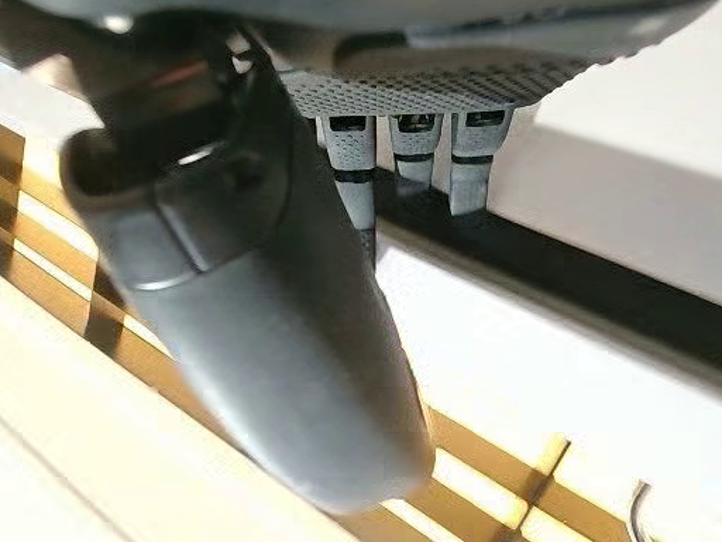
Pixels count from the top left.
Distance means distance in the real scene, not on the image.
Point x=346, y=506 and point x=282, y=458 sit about 2.2 cm from each other.
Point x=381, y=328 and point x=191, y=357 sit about 3.3 cm from each other.
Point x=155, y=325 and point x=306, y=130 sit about 3.8 cm from each other.
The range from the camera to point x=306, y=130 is 6.7 cm.
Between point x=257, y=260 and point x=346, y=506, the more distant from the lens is point x=346, y=506.
